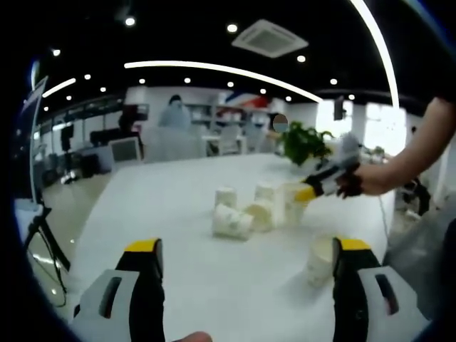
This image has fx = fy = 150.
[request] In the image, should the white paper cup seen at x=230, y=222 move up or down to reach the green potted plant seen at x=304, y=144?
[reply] up
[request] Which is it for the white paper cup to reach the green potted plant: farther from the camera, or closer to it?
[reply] farther
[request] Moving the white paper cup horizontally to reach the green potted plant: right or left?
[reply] right
